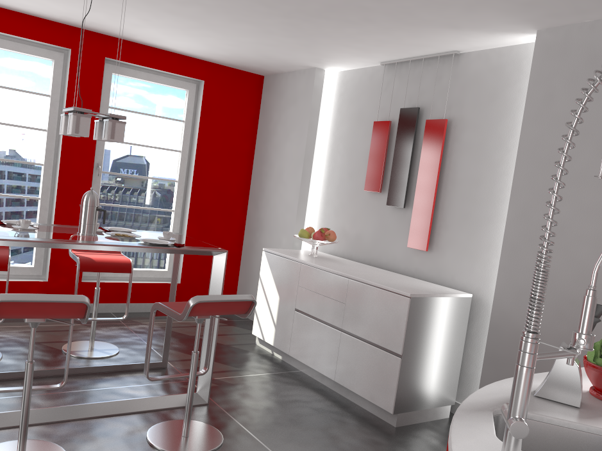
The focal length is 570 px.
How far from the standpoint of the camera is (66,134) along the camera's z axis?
10.7ft

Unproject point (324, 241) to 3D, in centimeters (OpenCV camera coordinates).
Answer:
(19, 13, 473)

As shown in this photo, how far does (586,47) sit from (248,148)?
3.64 metres

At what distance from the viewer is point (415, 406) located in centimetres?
375

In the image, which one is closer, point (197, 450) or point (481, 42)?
point (197, 450)

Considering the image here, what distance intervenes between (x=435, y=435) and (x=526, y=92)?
2317 millimetres

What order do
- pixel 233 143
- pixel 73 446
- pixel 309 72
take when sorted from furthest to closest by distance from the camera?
pixel 233 143 → pixel 309 72 → pixel 73 446

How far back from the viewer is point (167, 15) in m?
4.28

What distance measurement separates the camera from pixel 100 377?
383cm

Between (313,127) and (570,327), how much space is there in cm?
305

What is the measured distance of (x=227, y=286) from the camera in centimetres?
624

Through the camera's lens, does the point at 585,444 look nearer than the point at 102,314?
Yes

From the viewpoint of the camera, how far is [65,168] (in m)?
5.13

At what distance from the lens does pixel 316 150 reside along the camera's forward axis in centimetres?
566

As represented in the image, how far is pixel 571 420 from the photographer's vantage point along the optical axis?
166 cm

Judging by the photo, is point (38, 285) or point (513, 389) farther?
point (38, 285)

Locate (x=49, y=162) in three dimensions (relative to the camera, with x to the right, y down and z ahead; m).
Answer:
(-2.29, -0.57, 5.14)

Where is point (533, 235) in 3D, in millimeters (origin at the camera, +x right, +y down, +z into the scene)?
(1400, 60, 3443)

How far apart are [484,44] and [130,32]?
2982mm

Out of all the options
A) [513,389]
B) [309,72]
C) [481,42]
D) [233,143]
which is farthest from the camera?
[233,143]

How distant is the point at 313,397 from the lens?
13.1 ft

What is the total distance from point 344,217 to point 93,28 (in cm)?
279

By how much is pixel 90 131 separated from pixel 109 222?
35.5 inches
